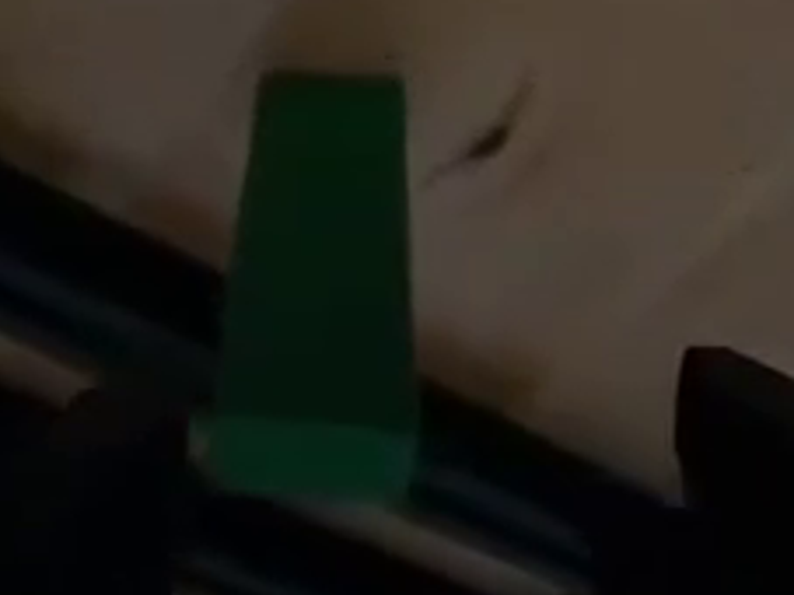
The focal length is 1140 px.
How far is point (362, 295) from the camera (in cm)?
14.7
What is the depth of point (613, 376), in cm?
23.4
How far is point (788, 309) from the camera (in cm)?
22.1
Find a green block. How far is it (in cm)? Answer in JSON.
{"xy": [309, 428], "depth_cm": 13.0}
